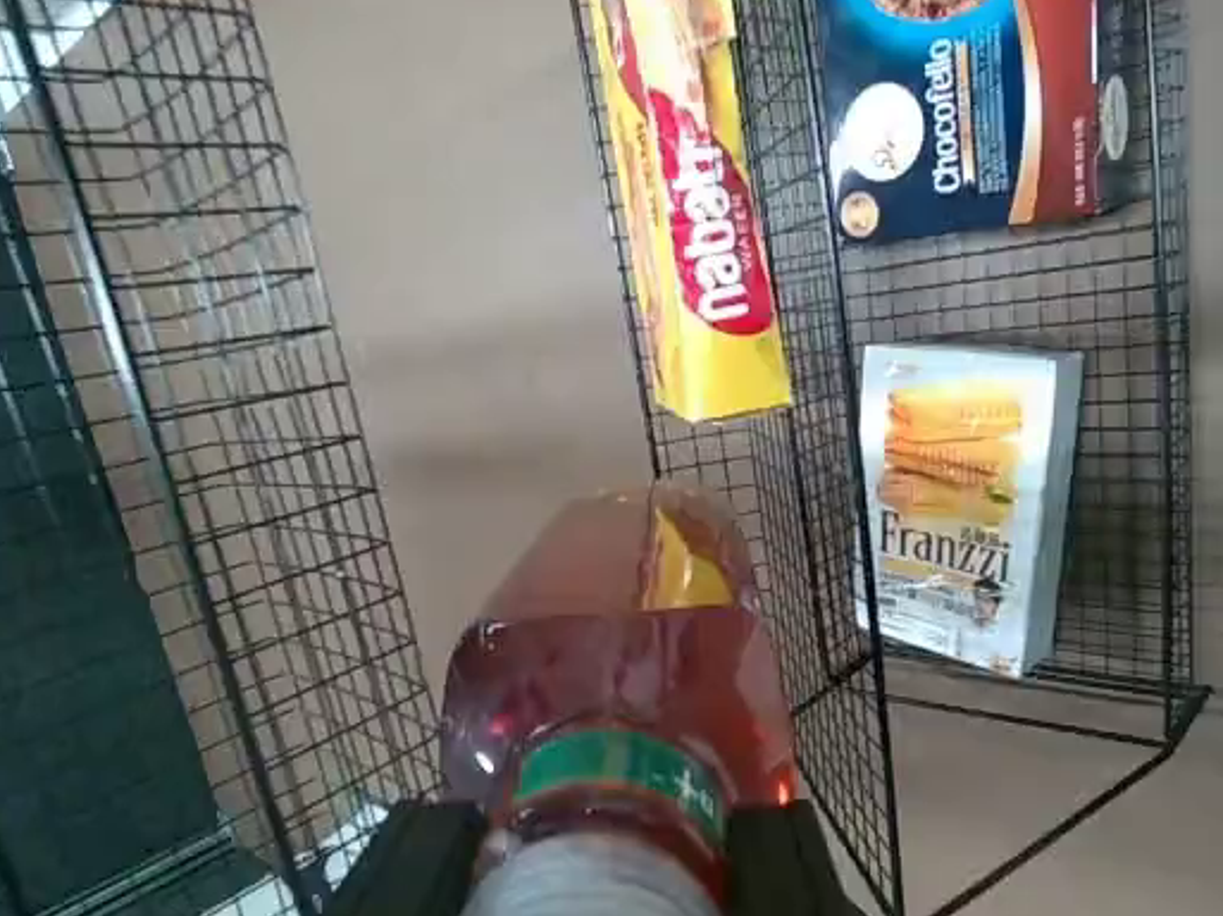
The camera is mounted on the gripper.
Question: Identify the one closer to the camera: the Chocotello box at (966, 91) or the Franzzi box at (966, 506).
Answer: Chocotello box

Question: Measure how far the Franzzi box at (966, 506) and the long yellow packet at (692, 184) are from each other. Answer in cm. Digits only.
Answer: 22.9

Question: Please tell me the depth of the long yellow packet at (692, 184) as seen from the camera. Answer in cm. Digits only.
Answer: 29.6

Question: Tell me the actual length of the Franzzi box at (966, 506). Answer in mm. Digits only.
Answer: 159

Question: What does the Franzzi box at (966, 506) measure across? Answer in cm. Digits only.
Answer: 9.7

